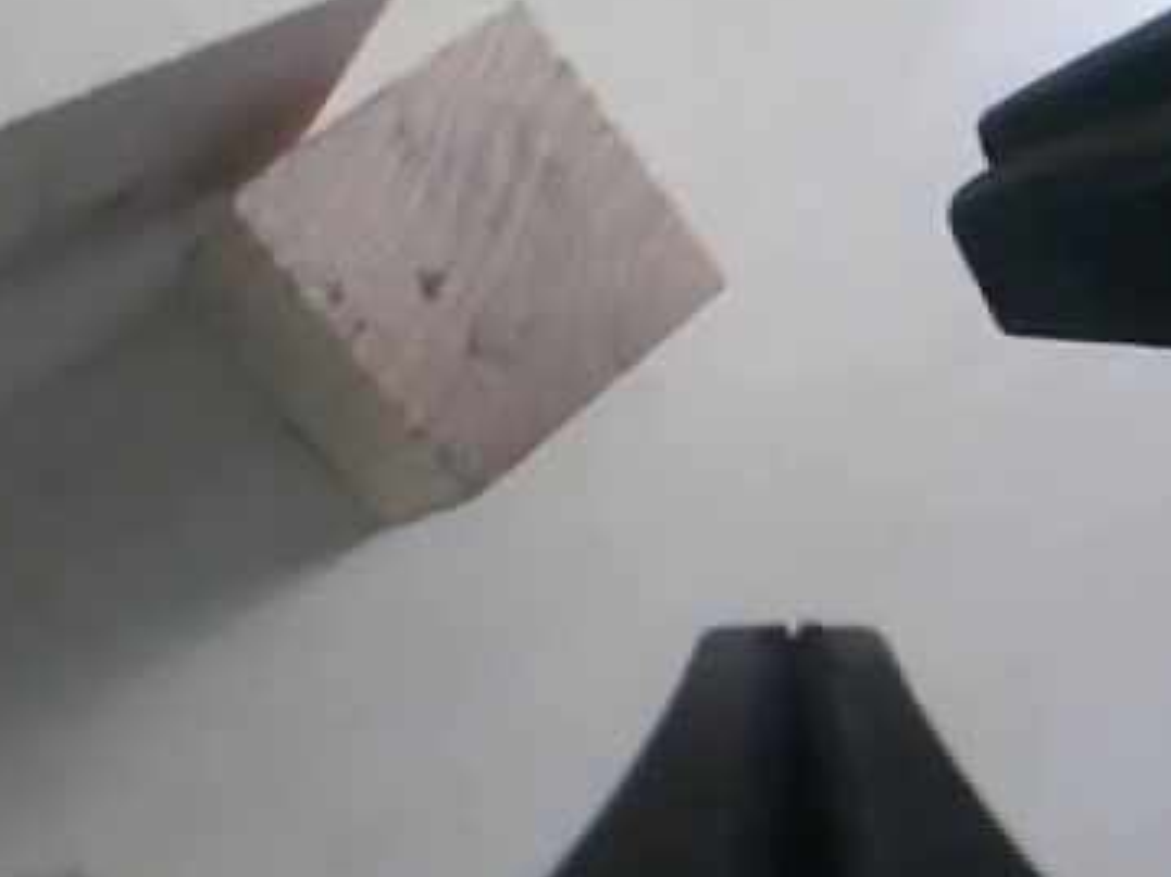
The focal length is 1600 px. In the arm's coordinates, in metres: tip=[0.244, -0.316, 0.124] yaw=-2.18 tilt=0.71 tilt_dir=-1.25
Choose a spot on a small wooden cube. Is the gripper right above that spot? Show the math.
Small wooden cube: pixel (451, 268)
Spot straight below the gripper: (368, 683)
Gap right in the picture ≈ -0.004 m
Gap up in the picture ≈ 0.055 m
Picture right, in the arm's axes = (cos(yaw), sin(yaw)) = (cos(-2.18), sin(-2.18)) = (-0.572, -0.820)
Picture up, in the arm's axes = (-sin(yaw), cos(yaw)) = (0.820, -0.572)
Move = gap right · picture right + gap up · picture up = -0.004 · (-0.572, -0.820) + 0.055 · (0.820, -0.572) = (0.047, -0.028) m
Goal = tip + move = (0.244, -0.316) + (0.047, -0.028) = (0.291, -0.344) m
Length of the move = √(0.047² + (-0.028)²) = 0.055 m
Lined up (within 0.02 m)? 0.055 ≥ 0.02, so no
